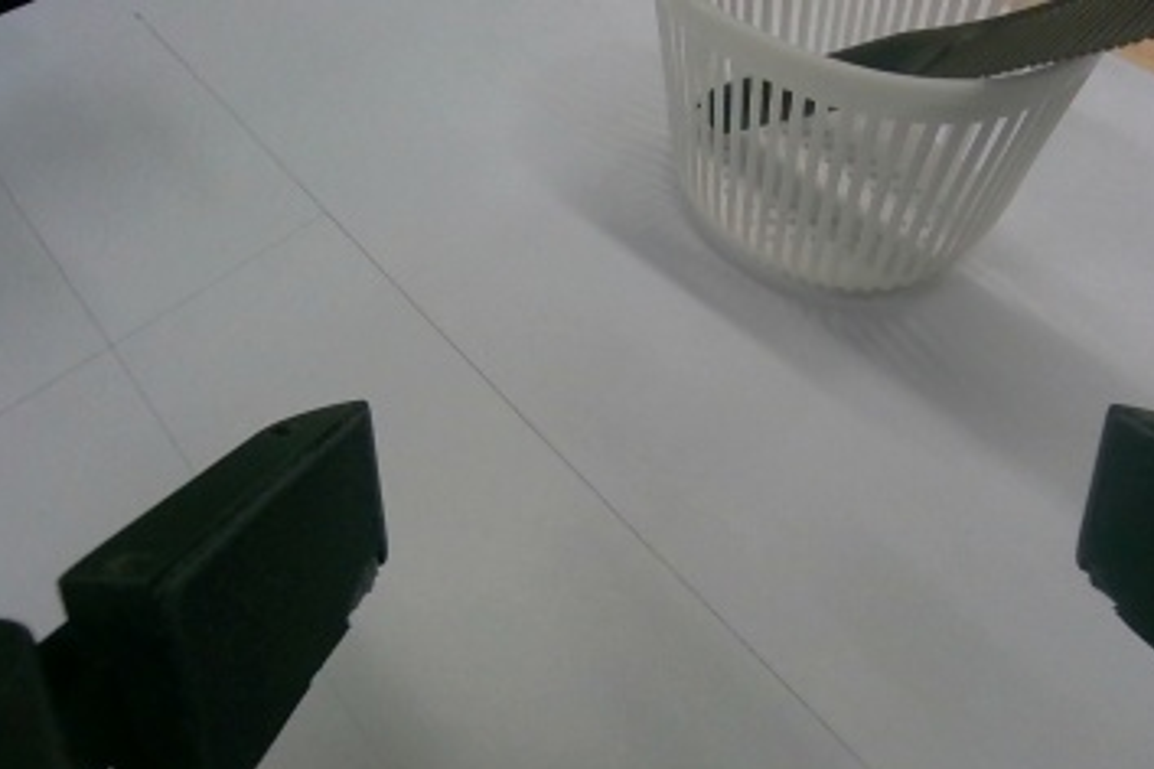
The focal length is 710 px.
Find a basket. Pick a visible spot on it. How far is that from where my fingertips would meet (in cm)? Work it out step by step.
Where the fingertips would meet: pixel (719, 431), depth ≈ 11.2 cm
Basket: pixel (849, 190), depth ≈ 20.8 cm
Ahead = object depth - fingertip depth = 20.8 - 11.2 = 9.6 cm
Right of the fingertips ≈ 4.6 cm
Down from the fingertips ≈ -6.5 cm
Distance = √(ahead² + right² + down²) = √(9.6² + 4.6² + (-6.5)²) = 12.5 cm
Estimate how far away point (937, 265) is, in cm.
24.4
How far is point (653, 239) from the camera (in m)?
0.27
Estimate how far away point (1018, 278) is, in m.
0.26
